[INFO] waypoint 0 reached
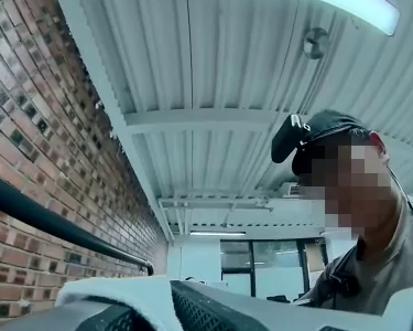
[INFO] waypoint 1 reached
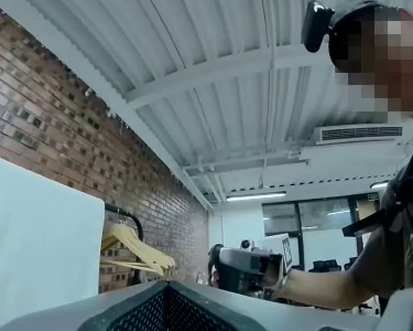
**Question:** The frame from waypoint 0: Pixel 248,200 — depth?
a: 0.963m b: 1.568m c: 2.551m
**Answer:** c

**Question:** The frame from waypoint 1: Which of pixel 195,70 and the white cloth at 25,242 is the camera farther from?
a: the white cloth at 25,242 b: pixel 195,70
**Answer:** b

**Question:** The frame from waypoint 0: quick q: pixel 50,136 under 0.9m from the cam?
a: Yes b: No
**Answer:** a

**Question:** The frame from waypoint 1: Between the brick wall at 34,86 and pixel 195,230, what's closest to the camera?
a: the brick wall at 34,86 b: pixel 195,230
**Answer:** a

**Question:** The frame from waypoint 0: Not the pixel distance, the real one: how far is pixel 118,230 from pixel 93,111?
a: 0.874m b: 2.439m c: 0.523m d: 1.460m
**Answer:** a

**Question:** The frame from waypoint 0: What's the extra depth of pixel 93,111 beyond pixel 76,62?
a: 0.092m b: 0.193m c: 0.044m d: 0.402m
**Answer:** b

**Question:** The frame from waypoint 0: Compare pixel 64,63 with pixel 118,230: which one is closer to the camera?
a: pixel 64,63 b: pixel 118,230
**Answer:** a

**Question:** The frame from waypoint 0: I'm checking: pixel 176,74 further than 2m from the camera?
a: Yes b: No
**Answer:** b

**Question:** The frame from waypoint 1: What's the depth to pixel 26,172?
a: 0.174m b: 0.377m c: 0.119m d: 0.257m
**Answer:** d

